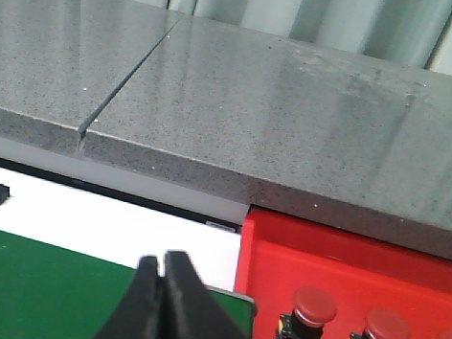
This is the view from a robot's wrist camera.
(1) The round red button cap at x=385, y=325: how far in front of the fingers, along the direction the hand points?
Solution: 238 millimeters.
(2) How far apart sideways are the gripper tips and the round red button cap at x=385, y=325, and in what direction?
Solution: Right: 190 millimeters.
